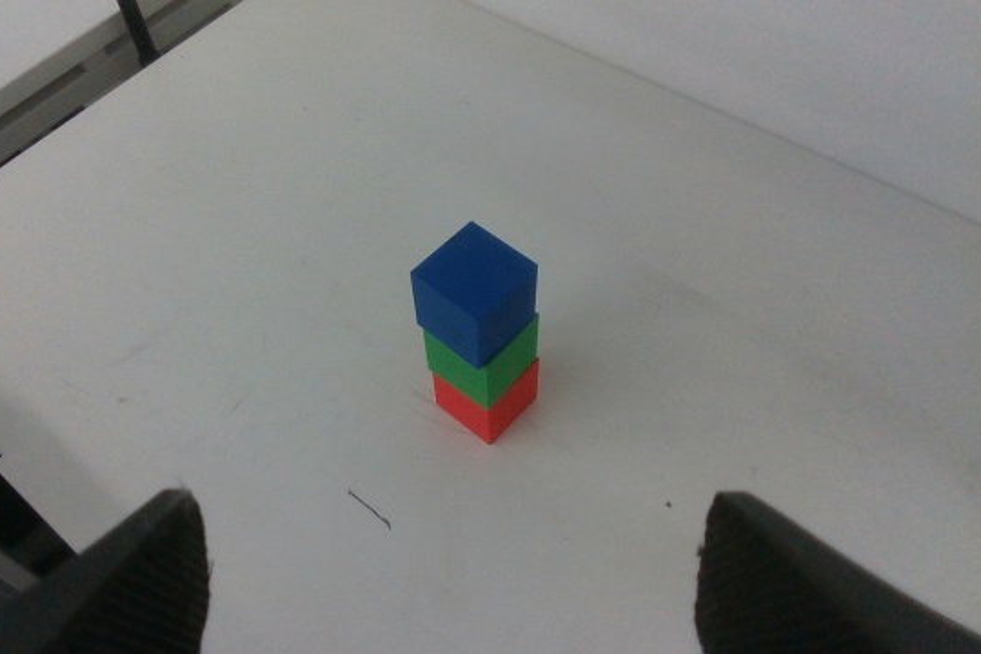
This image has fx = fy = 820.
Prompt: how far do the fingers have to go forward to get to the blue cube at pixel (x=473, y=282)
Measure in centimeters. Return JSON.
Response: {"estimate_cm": 32.1}

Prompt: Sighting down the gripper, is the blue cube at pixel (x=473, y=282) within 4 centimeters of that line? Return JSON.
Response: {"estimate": false}

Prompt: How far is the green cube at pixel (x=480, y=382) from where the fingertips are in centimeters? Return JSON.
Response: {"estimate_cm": 36.6}

